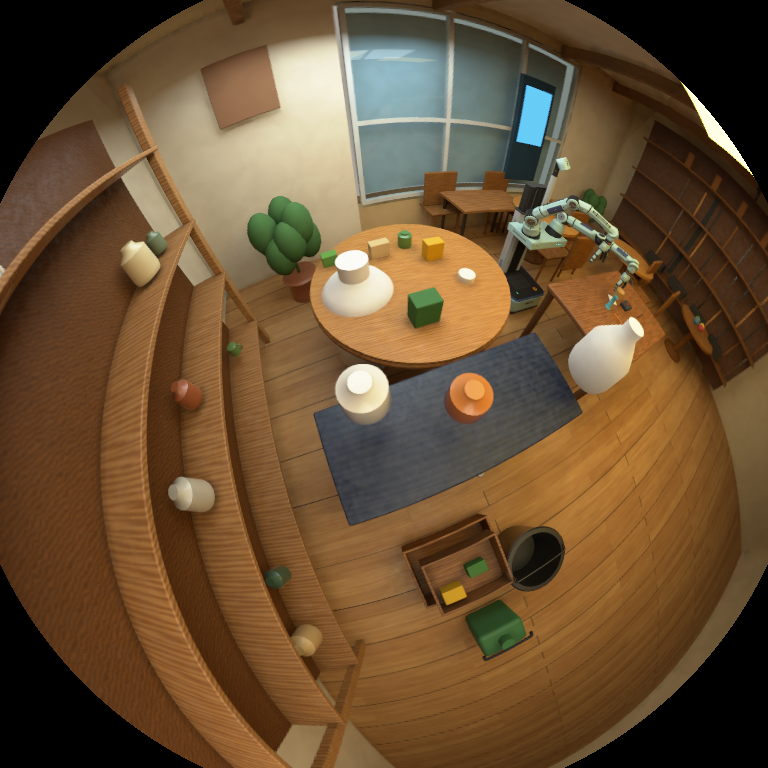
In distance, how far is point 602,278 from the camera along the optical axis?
1.605m

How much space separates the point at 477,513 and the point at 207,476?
5.795 ft

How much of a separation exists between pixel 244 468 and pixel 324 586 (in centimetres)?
108.6

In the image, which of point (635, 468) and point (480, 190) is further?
point (480, 190)

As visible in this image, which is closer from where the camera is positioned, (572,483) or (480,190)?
(572,483)

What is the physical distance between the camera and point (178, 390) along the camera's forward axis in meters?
0.929

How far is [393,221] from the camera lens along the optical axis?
9.119 ft

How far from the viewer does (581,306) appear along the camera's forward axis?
4.781 ft

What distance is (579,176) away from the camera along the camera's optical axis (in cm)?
240.4

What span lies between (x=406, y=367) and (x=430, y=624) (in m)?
1.938

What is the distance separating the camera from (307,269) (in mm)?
2401

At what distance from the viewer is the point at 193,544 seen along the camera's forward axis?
76.1 centimetres

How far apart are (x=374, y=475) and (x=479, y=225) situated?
3.768 m

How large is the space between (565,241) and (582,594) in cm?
319.5

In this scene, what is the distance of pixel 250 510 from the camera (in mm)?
1390

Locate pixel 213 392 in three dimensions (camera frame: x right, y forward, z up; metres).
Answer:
(-0.868, 1.103, -0.043)

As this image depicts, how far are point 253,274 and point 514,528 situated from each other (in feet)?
12.276

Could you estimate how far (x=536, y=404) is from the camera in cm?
117.3

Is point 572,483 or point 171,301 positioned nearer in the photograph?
point 171,301

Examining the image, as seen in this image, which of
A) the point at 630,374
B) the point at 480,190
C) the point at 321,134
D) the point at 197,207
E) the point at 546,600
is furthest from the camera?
the point at 480,190

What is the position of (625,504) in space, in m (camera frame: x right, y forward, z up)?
(2.365, 1.497, -1.180)

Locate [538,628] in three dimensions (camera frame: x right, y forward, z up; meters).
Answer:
(1.308, 1.153, -2.071)

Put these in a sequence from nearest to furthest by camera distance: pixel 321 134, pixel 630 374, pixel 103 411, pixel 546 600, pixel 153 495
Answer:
pixel 103 411, pixel 153 495, pixel 546 600, pixel 321 134, pixel 630 374
